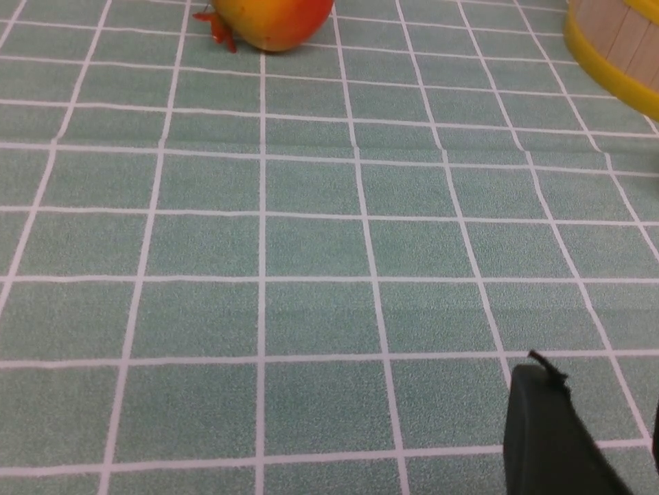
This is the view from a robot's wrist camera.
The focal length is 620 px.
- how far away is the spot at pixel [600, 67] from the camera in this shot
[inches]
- It's roughly 15.4 inches from the lens.
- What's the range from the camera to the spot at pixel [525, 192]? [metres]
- 0.313 metres, roughly.
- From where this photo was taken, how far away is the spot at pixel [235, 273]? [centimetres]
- About 25.8 centimetres.
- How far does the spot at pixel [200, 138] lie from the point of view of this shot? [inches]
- Depth: 12.4 inches.
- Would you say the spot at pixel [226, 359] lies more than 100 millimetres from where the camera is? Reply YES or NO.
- YES
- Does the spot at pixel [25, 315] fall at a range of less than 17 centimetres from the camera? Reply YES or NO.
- NO
